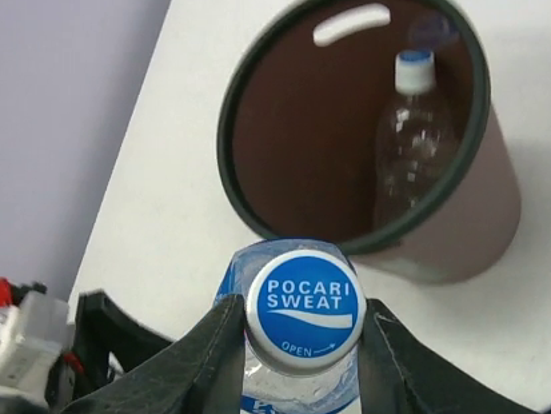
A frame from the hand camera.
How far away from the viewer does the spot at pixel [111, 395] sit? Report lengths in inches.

approximately 3.1 inches

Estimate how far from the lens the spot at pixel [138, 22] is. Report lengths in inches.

approximately 35.5 inches

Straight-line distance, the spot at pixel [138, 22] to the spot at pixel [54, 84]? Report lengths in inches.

approximately 7.3 inches

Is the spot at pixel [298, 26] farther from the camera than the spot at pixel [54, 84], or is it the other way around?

the spot at pixel [54, 84]

